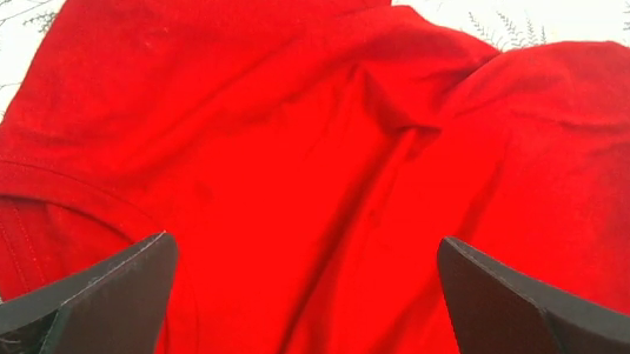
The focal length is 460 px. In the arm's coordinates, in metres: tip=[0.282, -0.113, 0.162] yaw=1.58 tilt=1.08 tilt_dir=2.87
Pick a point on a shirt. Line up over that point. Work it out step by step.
Shirt: pixel (329, 174)
Going straight down, the gripper lands at: (194, 248)
Gap right in the picture ≈ 0.089 m
Gap up in the picture ≈ 0.052 m
Picture right, in the arm's axes = (cos(yaw), sin(yaw)) = (cos(1.58), sin(1.58)) = (-0.009, 1.000)
Picture up, in the arm's axes = (-sin(yaw), cos(yaw)) = (-1.000, -0.009)
Move = gap right × picture right + gap up × picture up = 0.089 × (-0.009, 1.000) + 0.052 × (-1.000, -0.009) = (-0.053, 0.089) m
Goal = tip + move = (0.282, -0.113) + (-0.053, 0.089) = (0.229, -0.024) m
Distance to move = √((-0.053)² + 0.089²) = 0.104 m
Lined up already (within 0.02 m)? 0.104 ≥ 0.02, so no
